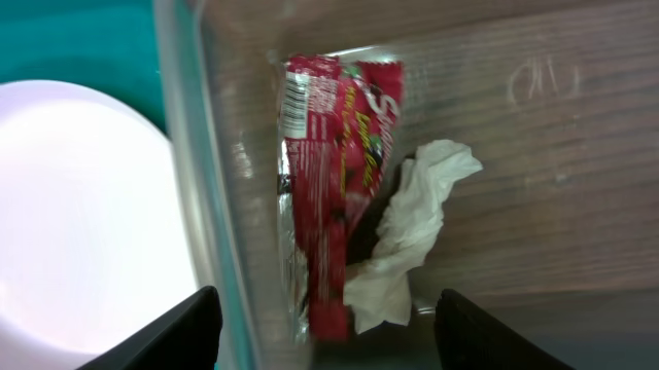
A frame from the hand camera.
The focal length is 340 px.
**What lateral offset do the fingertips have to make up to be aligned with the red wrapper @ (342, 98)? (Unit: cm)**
Right by 0.7 centimetres

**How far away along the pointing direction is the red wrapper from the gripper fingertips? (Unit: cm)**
9.7 centimetres

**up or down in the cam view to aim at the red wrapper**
Up

